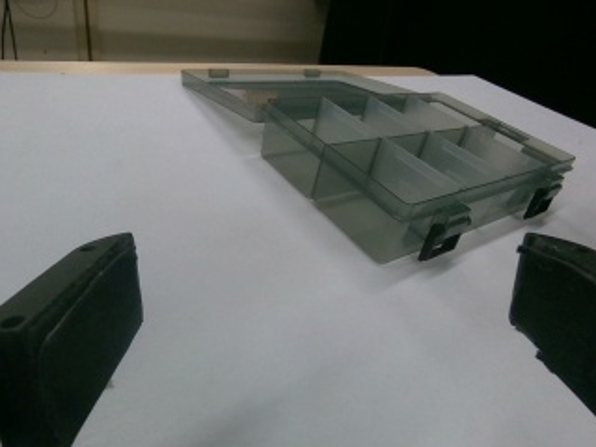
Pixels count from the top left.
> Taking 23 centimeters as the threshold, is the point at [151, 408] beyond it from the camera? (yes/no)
no
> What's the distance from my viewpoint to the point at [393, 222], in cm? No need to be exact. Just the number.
20
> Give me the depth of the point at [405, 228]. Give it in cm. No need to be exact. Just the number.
21
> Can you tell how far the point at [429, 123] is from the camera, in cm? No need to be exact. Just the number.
34
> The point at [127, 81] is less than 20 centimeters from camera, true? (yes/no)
no
